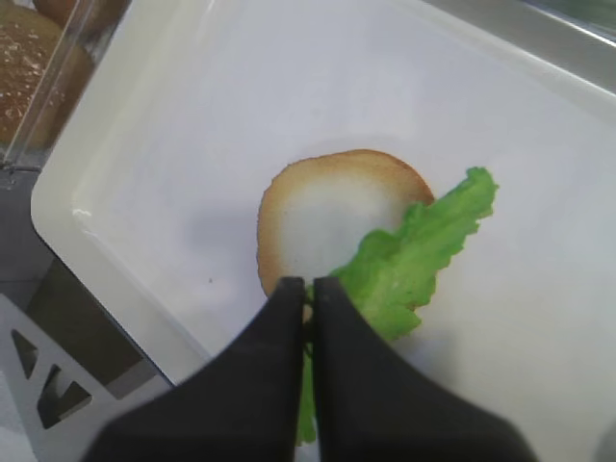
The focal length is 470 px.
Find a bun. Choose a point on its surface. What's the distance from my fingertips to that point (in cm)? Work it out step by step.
Where the fingertips would meet: at (309, 312), depth: about 12.2 cm
Bun: at (325, 201), depth: about 23.7 cm
Ahead = object depth - fingertip depth = 23.7 - 12.2 = 11.5 cm
Right of the fingertips: about 0.8 cm
Down from the fingertips: about -3.3 cm
Straight-line distance = sqrt(ahead^2 + right^2 + down^2) = sqrt(11.5^2 + 0.8^2 + (-3.3)^2) = 12.0 cm
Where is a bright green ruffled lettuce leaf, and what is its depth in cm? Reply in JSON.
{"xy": [388, 279], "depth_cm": 15.9}
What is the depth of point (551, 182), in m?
0.21
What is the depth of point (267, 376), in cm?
7.1
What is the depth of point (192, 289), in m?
0.29
